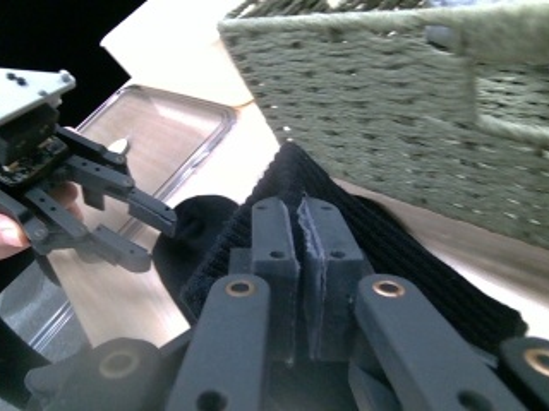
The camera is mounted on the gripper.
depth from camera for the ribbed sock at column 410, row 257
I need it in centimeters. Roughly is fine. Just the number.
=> 13
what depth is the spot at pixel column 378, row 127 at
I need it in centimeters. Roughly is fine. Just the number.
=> 19
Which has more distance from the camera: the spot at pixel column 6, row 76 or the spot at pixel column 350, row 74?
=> spot at pixel column 6, row 76
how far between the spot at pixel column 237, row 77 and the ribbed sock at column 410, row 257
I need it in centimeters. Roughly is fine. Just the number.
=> 28
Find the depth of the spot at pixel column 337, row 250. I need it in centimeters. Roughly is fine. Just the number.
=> 8
